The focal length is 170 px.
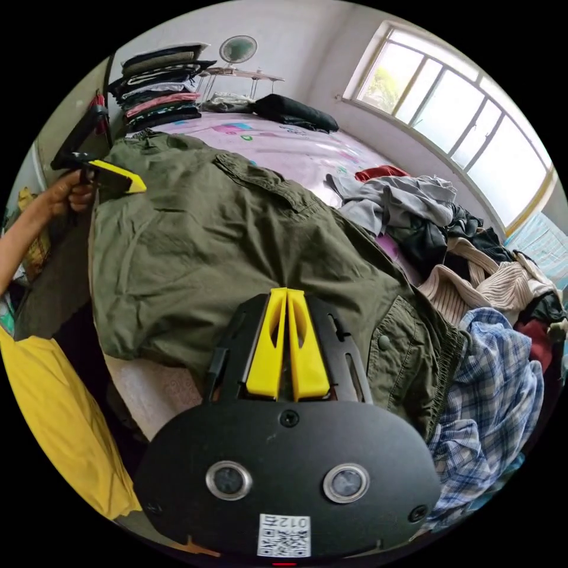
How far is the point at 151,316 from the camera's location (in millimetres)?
120

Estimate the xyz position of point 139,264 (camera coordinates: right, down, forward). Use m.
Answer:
(-0.148, -0.025, 0.135)

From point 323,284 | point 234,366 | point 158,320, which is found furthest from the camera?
point 323,284

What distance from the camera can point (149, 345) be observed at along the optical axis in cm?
11.7

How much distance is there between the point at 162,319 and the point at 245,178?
25.7 cm

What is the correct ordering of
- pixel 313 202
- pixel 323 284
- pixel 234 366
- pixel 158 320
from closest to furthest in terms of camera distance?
pixel 234 366, pixel 158 320, pixel 323 284, pixel 313 202

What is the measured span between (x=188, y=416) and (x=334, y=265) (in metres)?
0.193

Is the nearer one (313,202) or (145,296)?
(145,296)

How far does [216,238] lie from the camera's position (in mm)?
184

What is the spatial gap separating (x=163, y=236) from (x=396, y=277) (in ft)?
1.069

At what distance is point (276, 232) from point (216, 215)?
0.280ft

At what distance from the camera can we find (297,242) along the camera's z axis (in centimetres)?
19.9

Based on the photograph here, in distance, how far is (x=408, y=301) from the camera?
20.7cm

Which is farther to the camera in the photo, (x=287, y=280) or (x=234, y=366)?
(x=287, y=280)

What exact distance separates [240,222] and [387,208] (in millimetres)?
341

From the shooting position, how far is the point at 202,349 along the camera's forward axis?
125mm

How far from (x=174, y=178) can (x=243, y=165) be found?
13.3 cm

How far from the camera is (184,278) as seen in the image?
151 millimetres

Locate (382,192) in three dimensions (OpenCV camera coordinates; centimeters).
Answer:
(25.2, -24.0, 33.4)

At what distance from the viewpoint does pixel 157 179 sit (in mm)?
199

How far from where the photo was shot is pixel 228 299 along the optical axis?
150mm

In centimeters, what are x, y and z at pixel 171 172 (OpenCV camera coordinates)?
(-19.9, -20.8, 21.7)

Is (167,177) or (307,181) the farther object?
(307,181)
